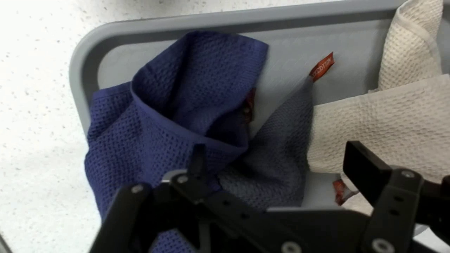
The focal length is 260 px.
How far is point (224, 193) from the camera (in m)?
0.097
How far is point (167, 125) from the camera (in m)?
0.194
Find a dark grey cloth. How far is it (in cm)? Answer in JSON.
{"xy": [263, 177], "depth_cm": 26.8}
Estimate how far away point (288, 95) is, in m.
0.277
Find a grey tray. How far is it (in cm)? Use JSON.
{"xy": [310, 30], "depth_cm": 25.6}
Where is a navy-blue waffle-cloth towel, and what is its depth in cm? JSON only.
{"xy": [171, 111], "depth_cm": 24.7}
